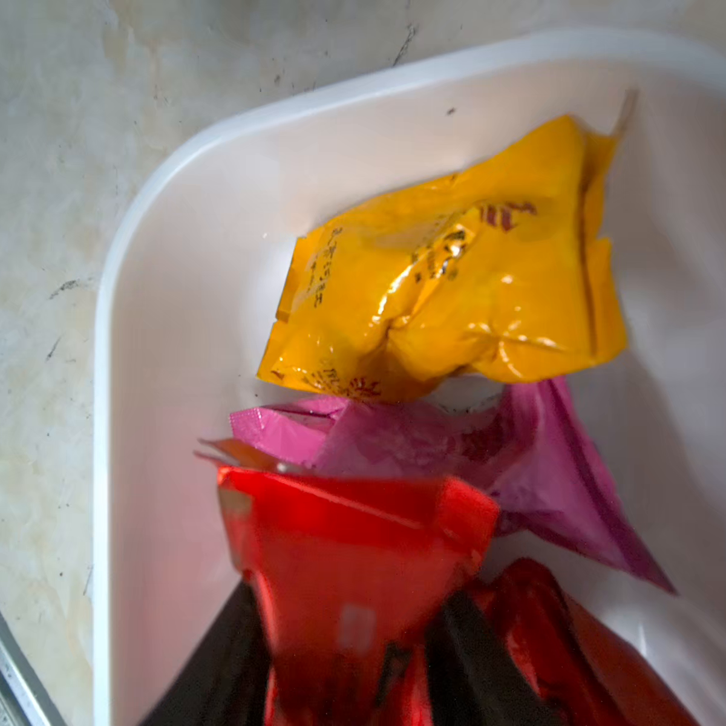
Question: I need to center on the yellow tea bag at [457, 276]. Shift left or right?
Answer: right

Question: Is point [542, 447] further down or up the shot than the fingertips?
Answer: up

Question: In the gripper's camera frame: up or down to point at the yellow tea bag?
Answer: up

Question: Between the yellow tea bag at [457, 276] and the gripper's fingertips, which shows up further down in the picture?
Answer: the gripper's fingertips

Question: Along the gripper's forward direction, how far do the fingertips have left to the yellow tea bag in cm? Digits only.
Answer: 2.9

